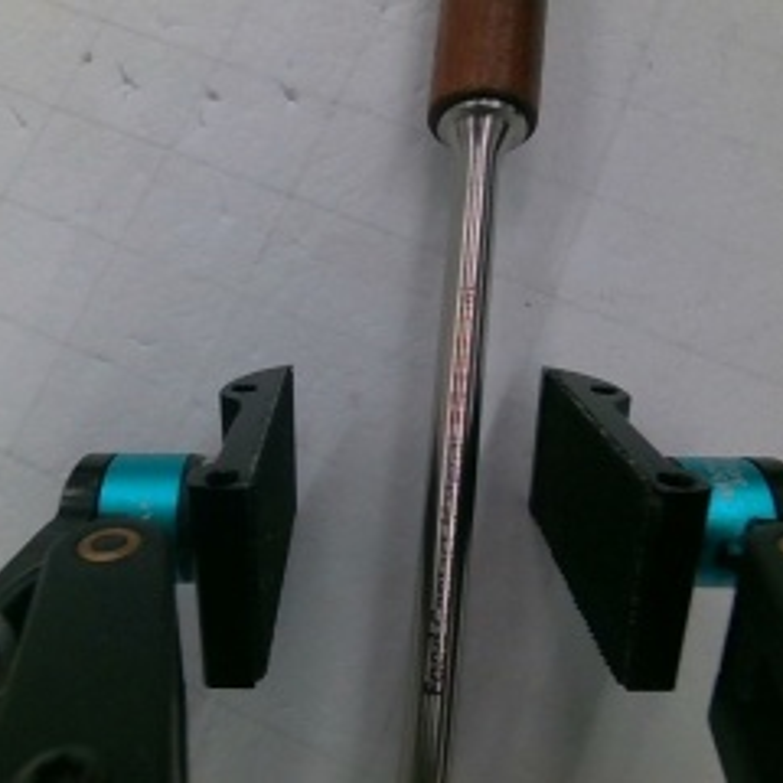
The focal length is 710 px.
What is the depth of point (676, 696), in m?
0.103
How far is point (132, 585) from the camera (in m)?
0.061
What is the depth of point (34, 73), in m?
0.131
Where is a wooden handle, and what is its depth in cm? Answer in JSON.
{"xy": [491, 34], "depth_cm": 10.7}
